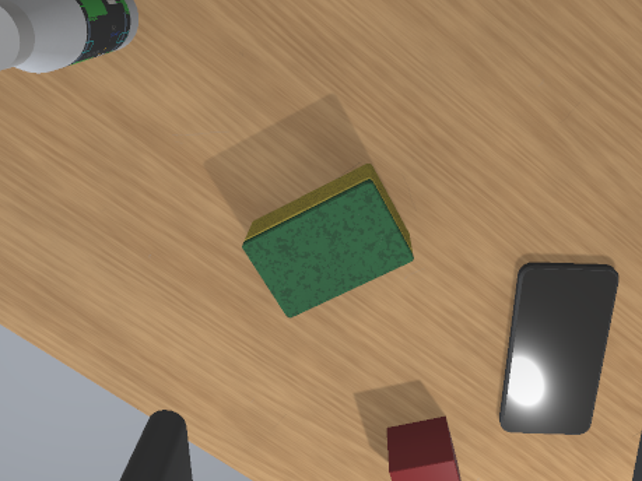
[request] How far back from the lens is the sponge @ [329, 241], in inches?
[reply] 15.4 in
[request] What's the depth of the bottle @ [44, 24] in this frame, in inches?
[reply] 11.1 in
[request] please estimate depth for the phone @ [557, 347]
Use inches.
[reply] 17.7 in
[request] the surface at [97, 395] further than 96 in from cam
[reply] no
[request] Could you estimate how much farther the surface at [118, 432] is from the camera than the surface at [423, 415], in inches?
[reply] 37.3 in
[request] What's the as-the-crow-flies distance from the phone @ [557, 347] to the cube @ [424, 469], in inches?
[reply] 5.1 in
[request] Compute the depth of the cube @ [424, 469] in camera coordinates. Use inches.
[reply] 17.8 in
